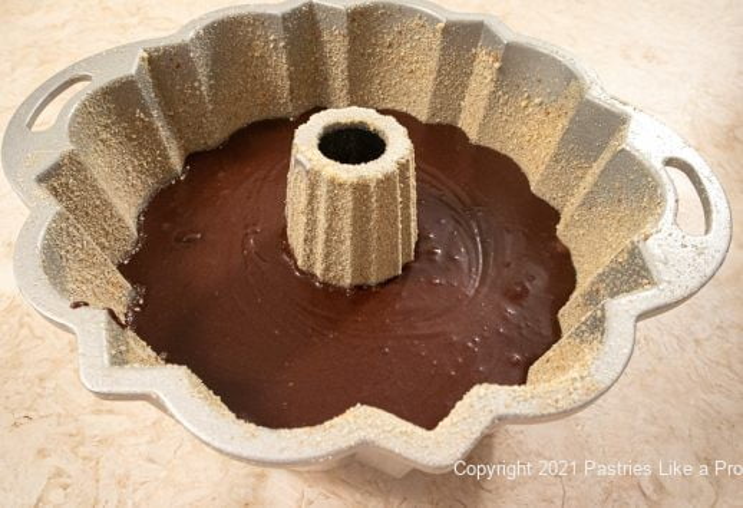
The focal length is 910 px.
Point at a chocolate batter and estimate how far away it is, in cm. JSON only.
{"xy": [330, 327], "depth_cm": 39.9}
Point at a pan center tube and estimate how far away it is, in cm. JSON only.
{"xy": [352, 197], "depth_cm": 39.1}
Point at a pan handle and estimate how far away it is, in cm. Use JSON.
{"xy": [670, 240], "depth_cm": 37.1}
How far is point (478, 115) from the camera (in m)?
0.474
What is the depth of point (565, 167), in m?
0.443
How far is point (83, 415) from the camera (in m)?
0.418
